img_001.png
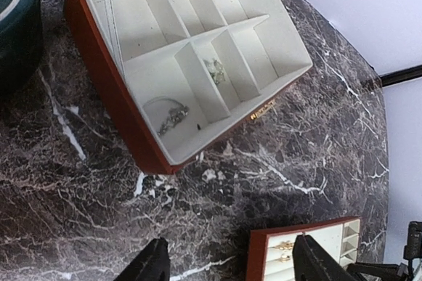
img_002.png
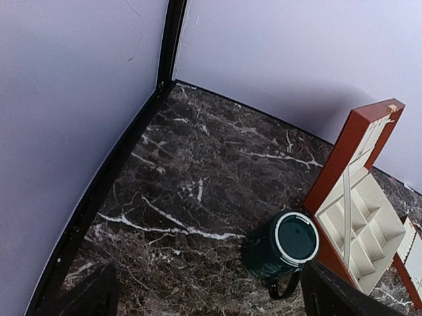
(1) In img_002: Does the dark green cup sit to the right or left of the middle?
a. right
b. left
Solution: a. right
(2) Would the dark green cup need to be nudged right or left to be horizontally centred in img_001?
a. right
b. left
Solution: a. right
